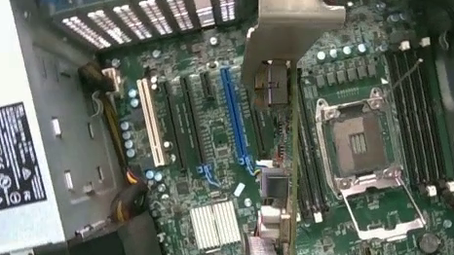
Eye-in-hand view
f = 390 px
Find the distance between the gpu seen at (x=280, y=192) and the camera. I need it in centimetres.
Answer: around 13.7 cm
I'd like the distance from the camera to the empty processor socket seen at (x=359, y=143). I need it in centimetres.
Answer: around 38.5 cm
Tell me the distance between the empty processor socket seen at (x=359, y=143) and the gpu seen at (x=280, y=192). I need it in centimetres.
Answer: around 27.1 cm
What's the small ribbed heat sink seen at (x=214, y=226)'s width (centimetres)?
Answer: around 4.4 cm
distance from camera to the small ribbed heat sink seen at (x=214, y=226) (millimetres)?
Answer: around 385 mm
